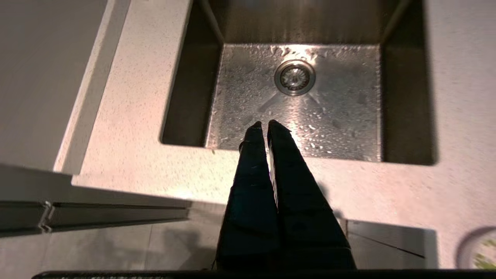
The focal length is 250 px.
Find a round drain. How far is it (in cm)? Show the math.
Pixel: (295, 73)
Endpoints: (274, 77), (314, 77)
Size in pixels = 314 - 274 = 40 px
Actual size ≈ 11.3 cm
Depth = focal length × actual size / size in pixels = 250 × 11.3 / 40 = 70.6 cm
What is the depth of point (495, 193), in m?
0.366
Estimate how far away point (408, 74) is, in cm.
50.6
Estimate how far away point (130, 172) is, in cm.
47.7
